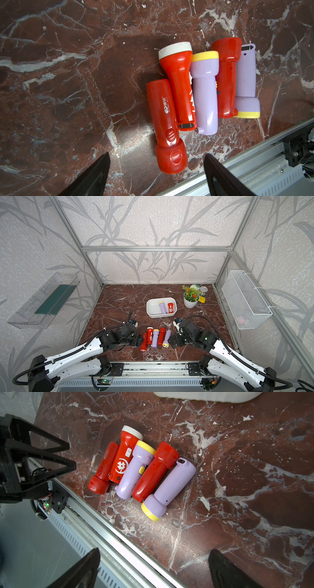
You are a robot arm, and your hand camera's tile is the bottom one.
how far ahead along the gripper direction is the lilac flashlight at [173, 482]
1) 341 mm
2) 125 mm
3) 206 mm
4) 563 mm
2
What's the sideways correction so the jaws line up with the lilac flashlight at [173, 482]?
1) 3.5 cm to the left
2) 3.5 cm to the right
2
